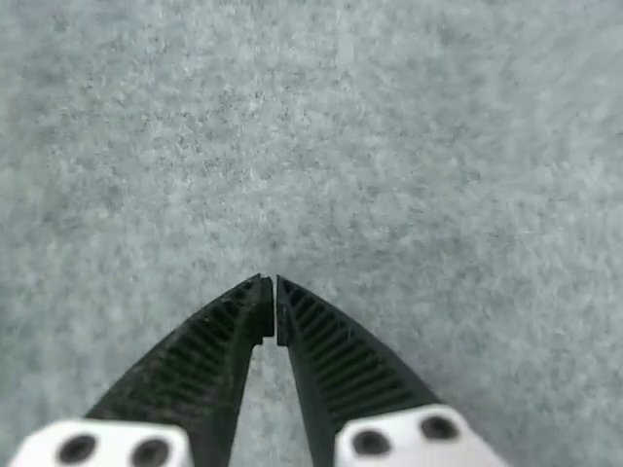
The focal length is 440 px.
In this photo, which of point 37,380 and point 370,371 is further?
point 37,380

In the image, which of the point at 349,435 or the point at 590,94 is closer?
the point at 349,435

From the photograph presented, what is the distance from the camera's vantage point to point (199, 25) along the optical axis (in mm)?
172

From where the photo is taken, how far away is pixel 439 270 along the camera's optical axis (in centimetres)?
17.0

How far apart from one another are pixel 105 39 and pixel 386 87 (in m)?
0.11

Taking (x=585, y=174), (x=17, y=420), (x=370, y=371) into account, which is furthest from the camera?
(x=585, y=174)

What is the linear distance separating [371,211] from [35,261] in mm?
120

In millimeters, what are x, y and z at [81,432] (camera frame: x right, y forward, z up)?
(-38, 74, -34)

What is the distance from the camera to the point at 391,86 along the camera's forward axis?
0.590 feet

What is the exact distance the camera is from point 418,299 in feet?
0.55

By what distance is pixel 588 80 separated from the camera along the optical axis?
19.3 cm

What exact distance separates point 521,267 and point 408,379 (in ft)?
0.35

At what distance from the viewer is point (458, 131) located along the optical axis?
18.1 centimetres

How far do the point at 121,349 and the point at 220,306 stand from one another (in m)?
0.06

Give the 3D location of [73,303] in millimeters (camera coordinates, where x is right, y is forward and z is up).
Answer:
(-79, 150, -25)

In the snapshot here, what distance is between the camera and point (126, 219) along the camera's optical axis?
156mm

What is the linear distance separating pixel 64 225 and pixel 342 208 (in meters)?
0.10

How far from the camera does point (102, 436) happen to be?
0.07 metres

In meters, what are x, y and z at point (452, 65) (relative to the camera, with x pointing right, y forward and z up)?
(0.061, 0.185, 0.068)

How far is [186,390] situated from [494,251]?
5.23 inches

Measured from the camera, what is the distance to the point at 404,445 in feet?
0.24

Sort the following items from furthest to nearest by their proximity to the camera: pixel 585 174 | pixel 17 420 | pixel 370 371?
pixel 585 174, pixel 17 420, pixel 370 371
